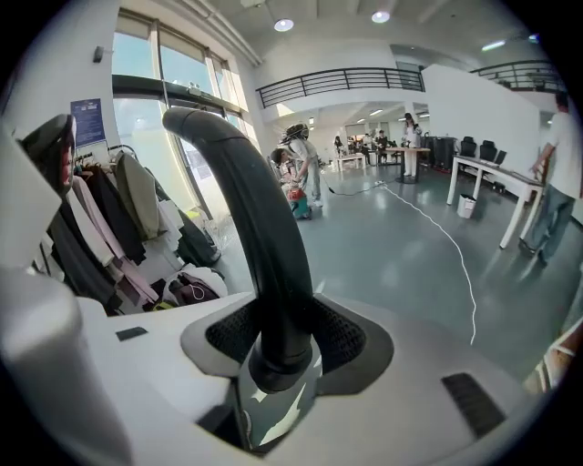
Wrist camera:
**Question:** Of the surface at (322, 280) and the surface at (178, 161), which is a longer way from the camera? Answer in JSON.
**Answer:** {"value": "surface at (178, 161)"}

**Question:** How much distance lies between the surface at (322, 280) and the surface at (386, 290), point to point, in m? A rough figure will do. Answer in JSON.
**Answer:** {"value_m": 0.51}

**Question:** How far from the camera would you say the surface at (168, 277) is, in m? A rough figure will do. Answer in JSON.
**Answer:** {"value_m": 1.15}

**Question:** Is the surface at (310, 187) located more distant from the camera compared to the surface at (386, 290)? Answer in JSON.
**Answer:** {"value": true}

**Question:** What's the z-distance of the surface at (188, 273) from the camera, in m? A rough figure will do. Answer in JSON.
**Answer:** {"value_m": 1.00}

